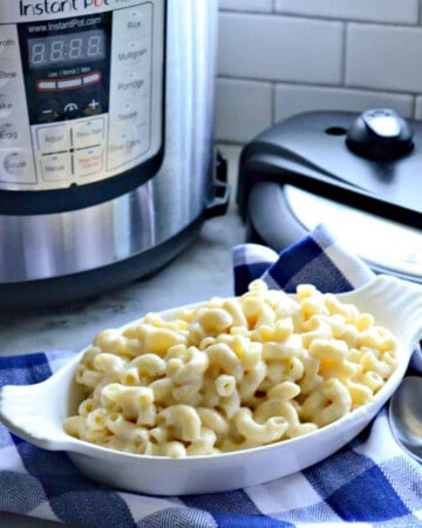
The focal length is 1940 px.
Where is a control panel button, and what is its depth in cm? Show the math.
Position in the image: (53, 139)
Opposite edges: (38, 142), (68, 135)
Apparent span = √((68 − 38)² + (142 − 135)²) = 31 px
True span ≈ 2.1 cm
Distance from the camera = focal length × true span ÷ apparent span = 1940 × 2.1 ÷ 31 = 131.4 cm
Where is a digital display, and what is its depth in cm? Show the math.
Position in the image: (67, 48)
Opposite edges: (28, 55), (104, 42)
Apparent span = √((104 − 28)² + (55 − 42)²) = 77 px
True span ≈ 5.2 cm
Distance from the camera = focal length × true span ÷ apparent span = 1940 × 5.2 ÷ 77 = 131.0 cm
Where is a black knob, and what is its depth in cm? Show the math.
Position in the image: (380, 135)
Opposite edges: (347, 134), (412, 136)
Apparent span = √((412 − 347)² + (136 − 134)²) = 65 px
True span ≈ 5.0 cm
Distance from the camera = focal length × true span ÷ apparent span = 1940 × 5.0 ÷ 65 = 149.2 cm
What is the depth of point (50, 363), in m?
1.320
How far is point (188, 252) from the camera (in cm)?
150.7
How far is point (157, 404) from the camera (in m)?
1.182
